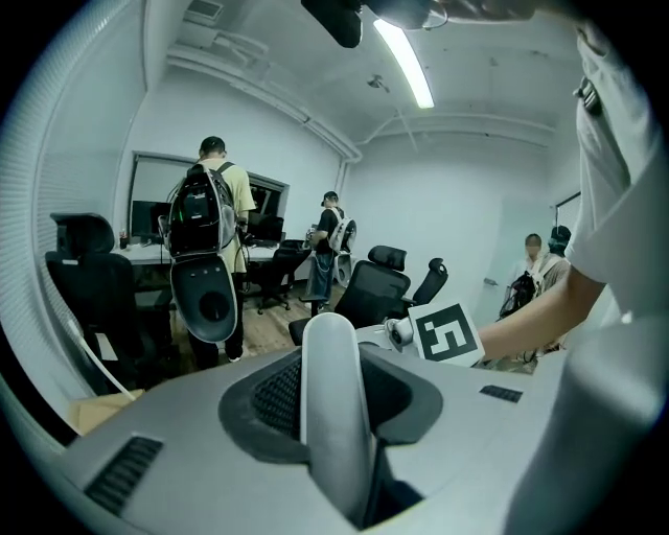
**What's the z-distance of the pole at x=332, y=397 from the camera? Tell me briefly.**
0.07 m.

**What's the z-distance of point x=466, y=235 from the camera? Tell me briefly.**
2.00 m.

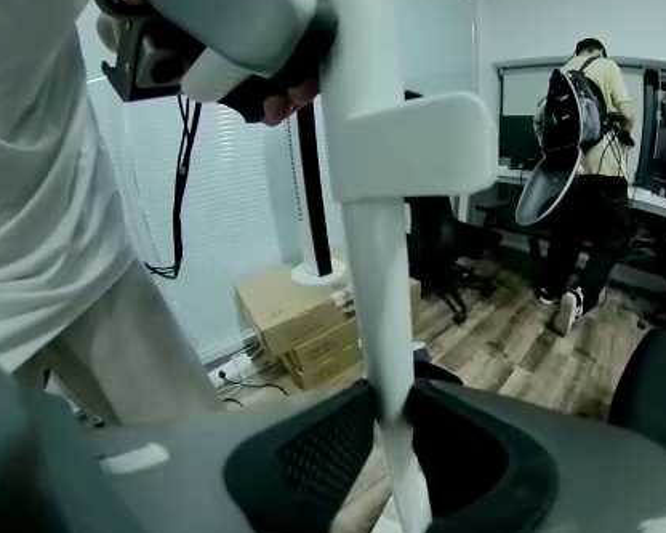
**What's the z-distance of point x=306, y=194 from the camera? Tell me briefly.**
0.93 m.

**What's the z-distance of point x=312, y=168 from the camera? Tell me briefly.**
0.91 m.

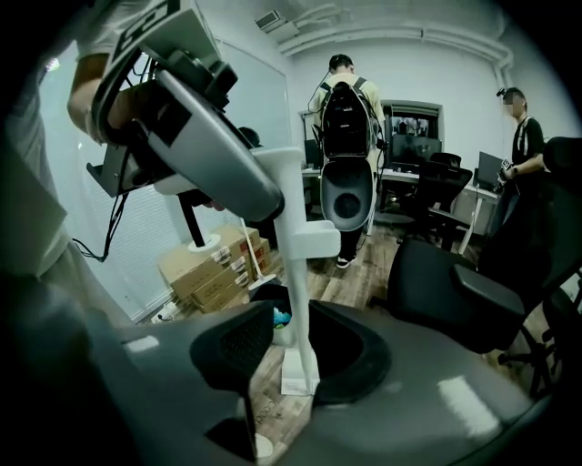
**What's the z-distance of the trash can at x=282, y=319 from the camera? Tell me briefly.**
0.70 m.

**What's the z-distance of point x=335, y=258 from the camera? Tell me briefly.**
1.28 m.

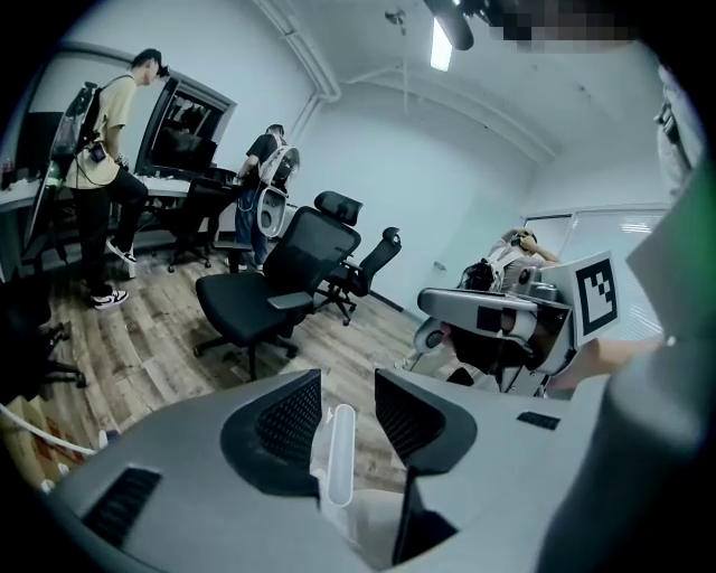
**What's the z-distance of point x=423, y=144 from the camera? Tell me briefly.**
2.02 m.

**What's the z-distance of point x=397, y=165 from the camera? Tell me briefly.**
2.21 m.

